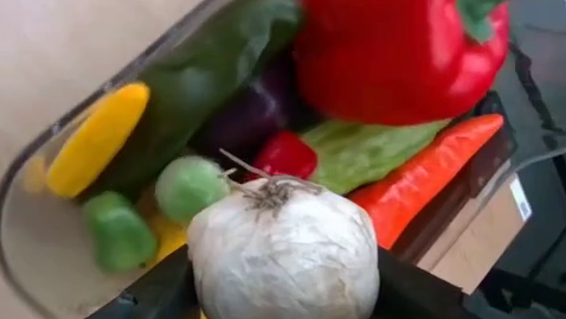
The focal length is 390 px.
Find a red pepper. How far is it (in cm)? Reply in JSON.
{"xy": [400, 44], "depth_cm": 12.4}
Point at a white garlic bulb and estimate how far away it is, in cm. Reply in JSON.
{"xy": [282, 267], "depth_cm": 7.8}
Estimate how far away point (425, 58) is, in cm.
12.3
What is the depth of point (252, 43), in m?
0.129
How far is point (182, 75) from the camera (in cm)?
13.2
